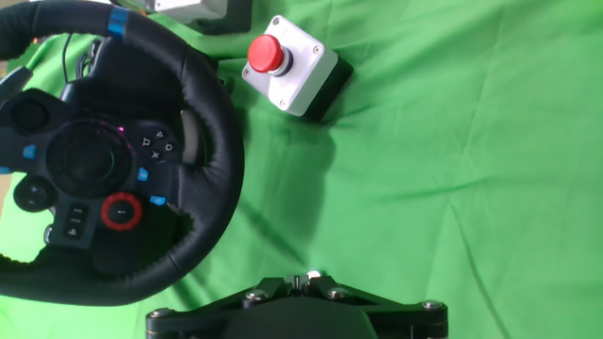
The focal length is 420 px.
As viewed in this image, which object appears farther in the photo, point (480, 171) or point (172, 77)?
point (172, 77)

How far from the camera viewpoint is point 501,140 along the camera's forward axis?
0.368 m

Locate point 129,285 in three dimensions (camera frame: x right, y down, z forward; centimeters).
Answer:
(-16.4, 11.2, 40.0)

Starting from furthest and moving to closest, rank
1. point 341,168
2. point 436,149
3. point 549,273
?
point 341,168 > point 436,149 > point 549,273

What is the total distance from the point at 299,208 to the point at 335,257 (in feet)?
0.218

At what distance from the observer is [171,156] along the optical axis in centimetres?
40.6

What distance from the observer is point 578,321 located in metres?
0.329

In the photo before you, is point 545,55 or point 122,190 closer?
point 545,55

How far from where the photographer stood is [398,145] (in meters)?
0.412

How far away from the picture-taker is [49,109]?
1.242 feet

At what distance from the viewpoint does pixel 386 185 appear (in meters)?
0.414

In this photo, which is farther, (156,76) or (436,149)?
(156,76)

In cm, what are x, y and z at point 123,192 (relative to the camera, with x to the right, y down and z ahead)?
(-16.9, 2.5, 39.9)

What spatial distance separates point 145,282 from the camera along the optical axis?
0.402 metres

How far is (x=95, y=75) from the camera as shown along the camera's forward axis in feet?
1.421

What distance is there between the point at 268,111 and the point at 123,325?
1.160ft

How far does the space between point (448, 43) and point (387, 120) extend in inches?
3.47

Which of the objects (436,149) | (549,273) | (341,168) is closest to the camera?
(549,273)

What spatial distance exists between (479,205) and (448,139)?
6.4cm

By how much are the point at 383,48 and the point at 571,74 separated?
0.165 metres

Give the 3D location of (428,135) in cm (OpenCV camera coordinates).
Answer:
(11.6, -2.8, 39.9)

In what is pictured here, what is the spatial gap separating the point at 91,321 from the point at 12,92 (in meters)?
0.367

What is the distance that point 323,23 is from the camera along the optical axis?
1.526 ft
